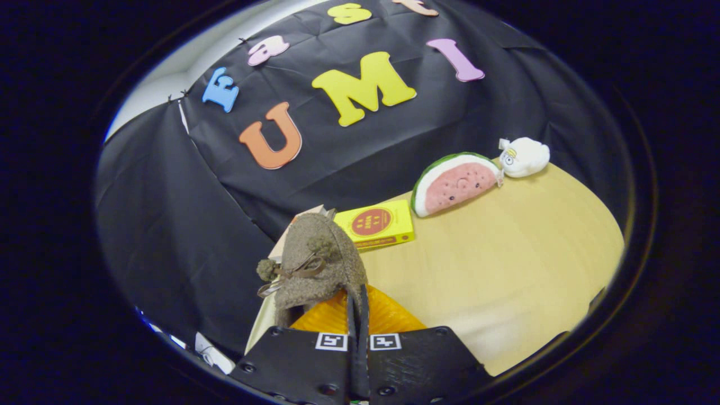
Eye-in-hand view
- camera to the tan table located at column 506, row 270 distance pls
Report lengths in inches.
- 10.6 inches
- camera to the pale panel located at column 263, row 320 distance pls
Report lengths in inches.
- 10.4 inches
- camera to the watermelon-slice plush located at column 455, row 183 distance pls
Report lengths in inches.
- 18.9 inches
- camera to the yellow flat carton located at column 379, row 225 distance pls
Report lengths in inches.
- 21.5 inches
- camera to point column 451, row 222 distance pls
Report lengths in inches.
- 19.1 inches
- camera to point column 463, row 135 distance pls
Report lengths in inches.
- 26.3 inches
